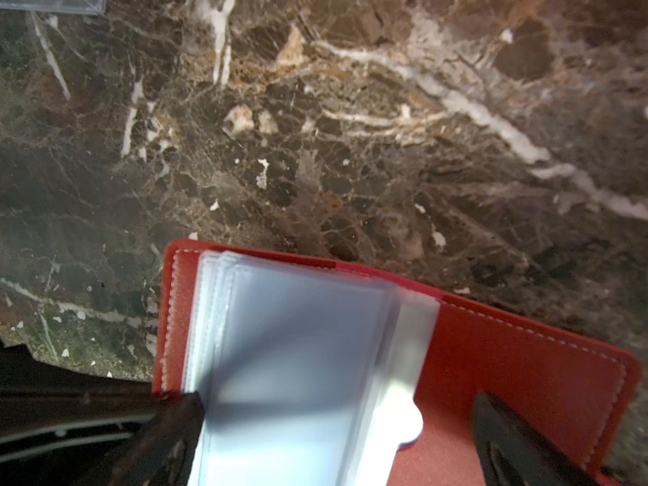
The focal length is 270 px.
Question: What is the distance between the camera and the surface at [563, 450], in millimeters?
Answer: 83 millimeters

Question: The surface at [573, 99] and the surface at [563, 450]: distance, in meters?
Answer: 0.104 meters

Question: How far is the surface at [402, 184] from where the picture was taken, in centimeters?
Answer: 10.4 centimeters

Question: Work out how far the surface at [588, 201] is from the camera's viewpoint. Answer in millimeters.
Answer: 84 millimeters

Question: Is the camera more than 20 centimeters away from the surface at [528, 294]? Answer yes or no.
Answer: no

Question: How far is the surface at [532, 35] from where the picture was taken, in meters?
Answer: 0.086 meters

